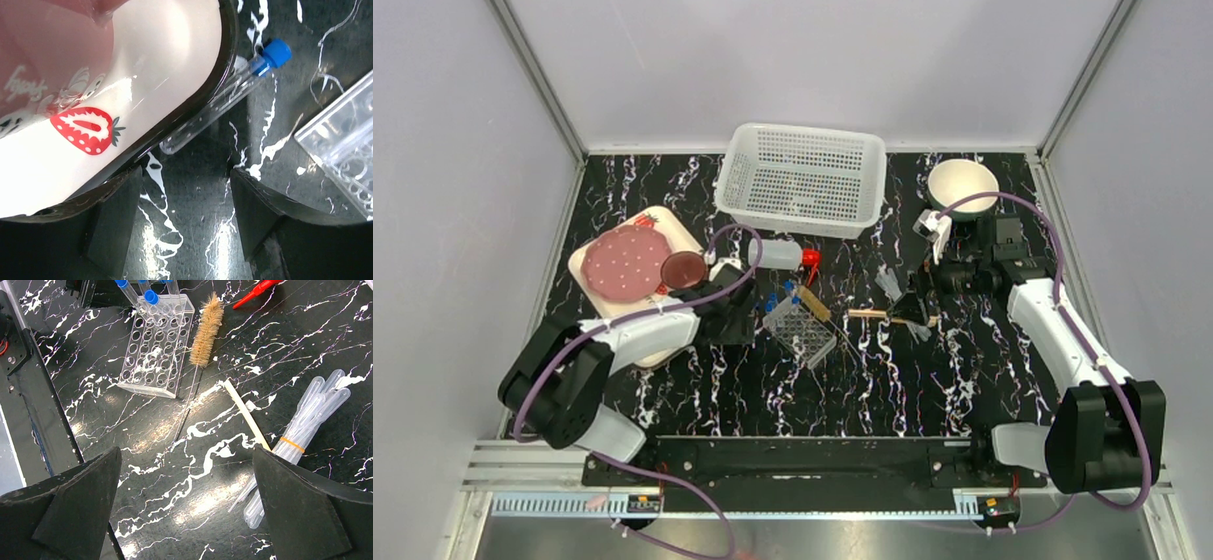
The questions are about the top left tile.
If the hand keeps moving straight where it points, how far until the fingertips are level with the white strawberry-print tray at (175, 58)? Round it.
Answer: About 0.03 metres along the axis.
